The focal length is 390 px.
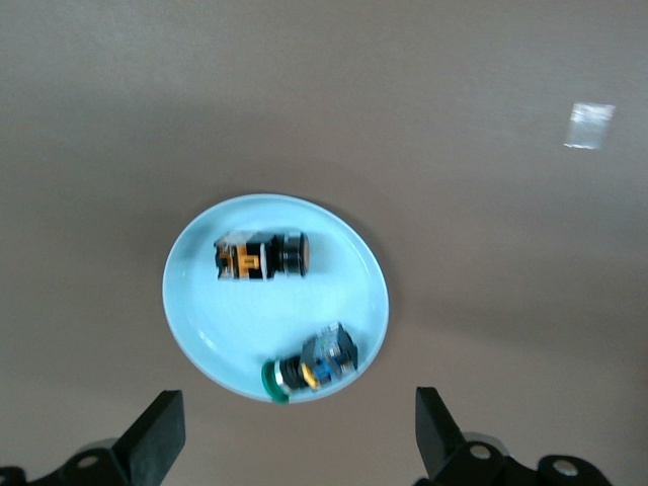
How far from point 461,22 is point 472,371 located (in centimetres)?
27.5

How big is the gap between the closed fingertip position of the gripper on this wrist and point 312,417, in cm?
23.4

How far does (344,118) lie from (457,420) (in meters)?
0.287

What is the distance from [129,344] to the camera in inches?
14.43

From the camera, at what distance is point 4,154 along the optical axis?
31.6 cm

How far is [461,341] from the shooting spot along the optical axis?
33.6cm

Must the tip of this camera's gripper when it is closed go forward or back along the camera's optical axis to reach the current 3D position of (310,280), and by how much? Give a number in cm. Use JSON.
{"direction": "forward", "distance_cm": 16.2}

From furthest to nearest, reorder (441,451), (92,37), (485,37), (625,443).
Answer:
(625,443)
(92,37)
(485,37)
(441,451)

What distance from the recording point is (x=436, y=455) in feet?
0.390

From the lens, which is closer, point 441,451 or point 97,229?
point 441,451

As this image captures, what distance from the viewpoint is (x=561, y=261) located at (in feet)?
1.004

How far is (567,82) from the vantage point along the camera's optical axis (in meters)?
0.265

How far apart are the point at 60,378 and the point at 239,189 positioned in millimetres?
274

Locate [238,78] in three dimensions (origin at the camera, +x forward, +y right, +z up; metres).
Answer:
(0.283, -0.064, 0.122)

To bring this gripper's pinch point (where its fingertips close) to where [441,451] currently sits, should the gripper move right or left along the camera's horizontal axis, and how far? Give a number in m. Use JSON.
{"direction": "right", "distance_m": 0.044}

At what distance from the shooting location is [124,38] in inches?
11.06

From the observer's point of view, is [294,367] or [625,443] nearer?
[294,367]

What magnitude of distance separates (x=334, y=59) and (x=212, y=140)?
10.9 centimetres

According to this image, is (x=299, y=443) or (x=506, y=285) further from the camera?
(x=299, y=443)

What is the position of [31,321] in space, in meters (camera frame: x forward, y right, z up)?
(0.367, -0.279, -0.070)

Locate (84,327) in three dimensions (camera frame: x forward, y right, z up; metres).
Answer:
(0.364, -0.227, -0.075)

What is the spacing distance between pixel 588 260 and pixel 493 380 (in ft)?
0.421

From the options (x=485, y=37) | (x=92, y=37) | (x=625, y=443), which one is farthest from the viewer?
(x=625, y=443)

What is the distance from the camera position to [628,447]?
0.355 metres

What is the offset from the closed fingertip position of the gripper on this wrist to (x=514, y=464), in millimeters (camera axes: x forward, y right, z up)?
(-61, 60, 4)

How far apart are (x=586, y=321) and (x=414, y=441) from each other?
0.189 meters

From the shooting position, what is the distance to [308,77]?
10.98 inches
